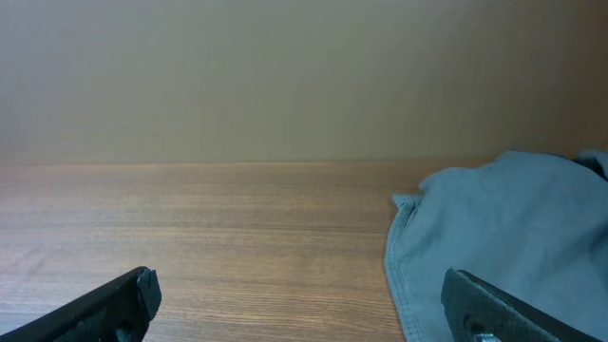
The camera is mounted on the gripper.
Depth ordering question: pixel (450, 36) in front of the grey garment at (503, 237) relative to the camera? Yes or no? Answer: No
